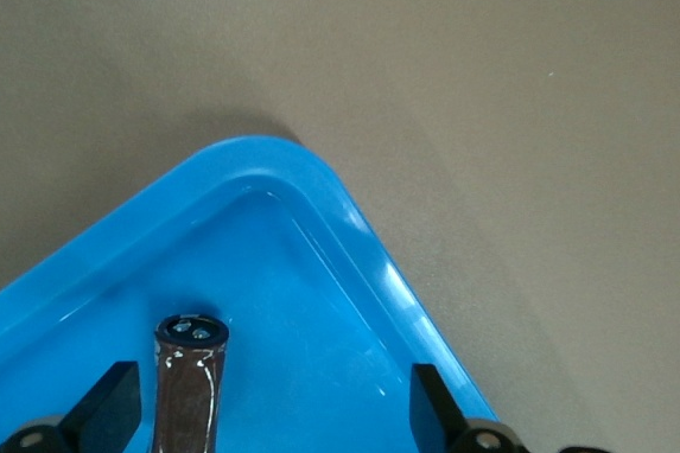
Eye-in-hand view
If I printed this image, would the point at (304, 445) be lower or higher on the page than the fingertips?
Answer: In the image, the point at (304, 445) appears lower than the fingertips.
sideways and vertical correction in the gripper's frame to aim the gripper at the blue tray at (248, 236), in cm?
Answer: The sideways and vertical offset from the gripper's axis to the blue tray at (248, 236) is 1.3 centimeters to the left and 5.1 centimeters up.
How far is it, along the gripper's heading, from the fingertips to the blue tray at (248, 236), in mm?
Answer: 33 millimeters or so.
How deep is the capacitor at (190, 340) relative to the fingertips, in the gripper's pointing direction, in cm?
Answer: Approx. 1.5 centimeters.
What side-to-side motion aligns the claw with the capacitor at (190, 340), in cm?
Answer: 3.4 centimeters to the left to line up with the capacitor at (190, 340).
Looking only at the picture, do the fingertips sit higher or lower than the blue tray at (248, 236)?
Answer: In the picture, the fingertips appear lower than the blue tray at (248, 236).
